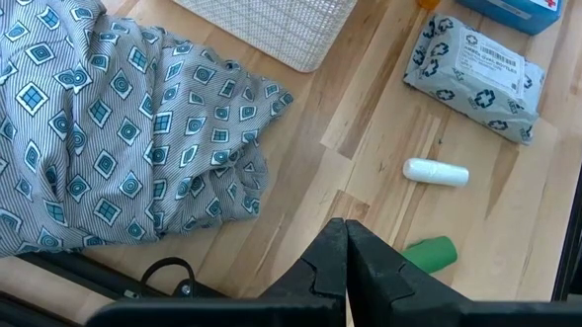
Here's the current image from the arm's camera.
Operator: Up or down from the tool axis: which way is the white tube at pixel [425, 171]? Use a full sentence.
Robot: To aim directly at the white tube at pixel [425, 171], the end effector must shift, in its own frame, down.
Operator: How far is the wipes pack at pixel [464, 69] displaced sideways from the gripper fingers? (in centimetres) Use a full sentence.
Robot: To line the gripper up with the wipes pack at pixel [464, 69], it needs to move 17.1cm right.
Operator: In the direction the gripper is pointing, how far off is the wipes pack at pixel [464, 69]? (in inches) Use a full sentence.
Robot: Projected onto the approach axis, the distance from the fingertips to the wipes pack at pixel [464, 69] comes to 12.7in.
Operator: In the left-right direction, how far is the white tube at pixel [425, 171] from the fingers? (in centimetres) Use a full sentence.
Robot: Relative to the jaws, the side-to-side position of the white tube at pixel [425, 171] is 11.7cm right.
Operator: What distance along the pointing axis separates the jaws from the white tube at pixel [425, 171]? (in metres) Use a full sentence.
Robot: In the gripper's forward direction, the gap from the tips to the white tube at pixel [425, 171] measures 0.268m.
